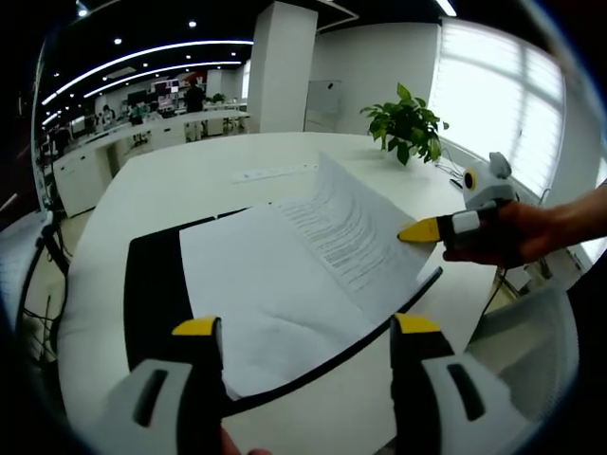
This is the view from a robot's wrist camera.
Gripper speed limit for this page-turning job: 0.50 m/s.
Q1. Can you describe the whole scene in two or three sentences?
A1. A white table in an open office holds a black folder or mat with white sheets of paper on it, one of them printed with text. A hand at the right holds a yellow-tipped gripper device at the edge of the printed page, and two more yellow-tipped jaws show at the bottom. A leafy green plant, bright windows with blinds and rows of desks are in the background.

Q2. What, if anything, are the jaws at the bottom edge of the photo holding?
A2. Nothing; they are open

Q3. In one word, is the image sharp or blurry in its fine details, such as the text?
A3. Blurry

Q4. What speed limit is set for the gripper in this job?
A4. 0.50 m/s

Q5. How far does the folder near (153, 285) lie from the point of view of this shot? Answer in a sentence.
A5. The folder near (153, 285) sits 0.212 m from the camera.

